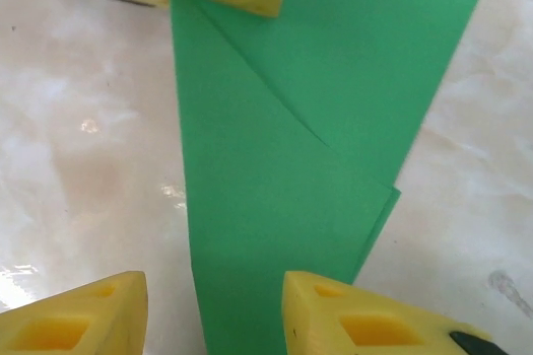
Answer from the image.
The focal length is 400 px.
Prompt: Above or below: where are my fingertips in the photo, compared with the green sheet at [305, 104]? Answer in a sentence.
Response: The fingertips appear below the green sheet at [305, 104] in the photo.

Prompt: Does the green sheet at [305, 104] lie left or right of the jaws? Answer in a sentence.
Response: It's right for the green sheet at [305, 104].

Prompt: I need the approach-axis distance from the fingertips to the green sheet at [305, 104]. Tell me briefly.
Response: 2.3 inches forward.

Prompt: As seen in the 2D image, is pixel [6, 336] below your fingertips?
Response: Yes.

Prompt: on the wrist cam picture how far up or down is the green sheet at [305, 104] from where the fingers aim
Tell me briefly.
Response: Approximately 1.0 inches up.

